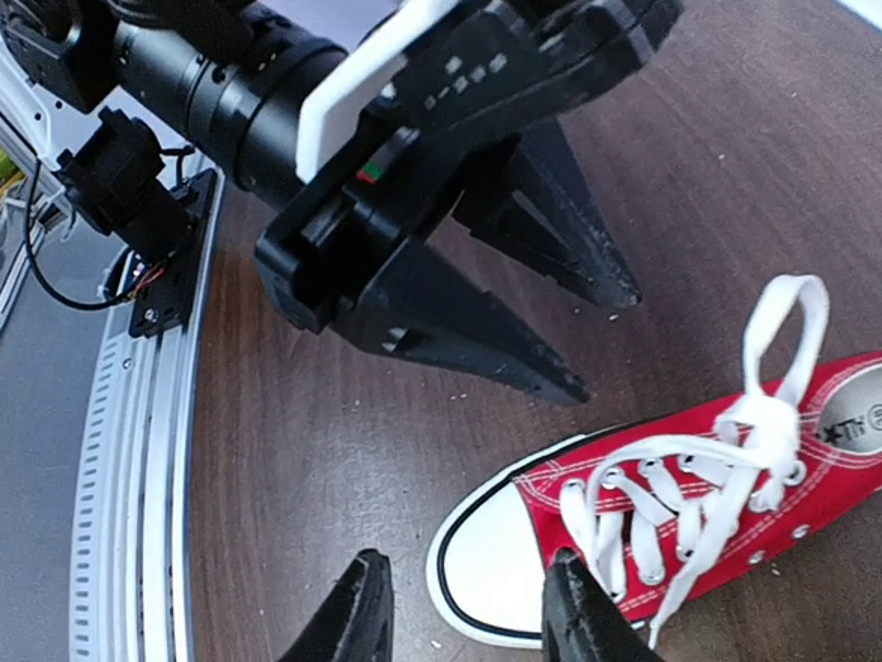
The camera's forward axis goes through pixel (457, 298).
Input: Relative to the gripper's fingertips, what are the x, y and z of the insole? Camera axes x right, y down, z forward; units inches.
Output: (7.8, -0.1, 3.5)
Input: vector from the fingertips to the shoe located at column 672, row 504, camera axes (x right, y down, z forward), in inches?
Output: (3.1, 0.9, 3.0)
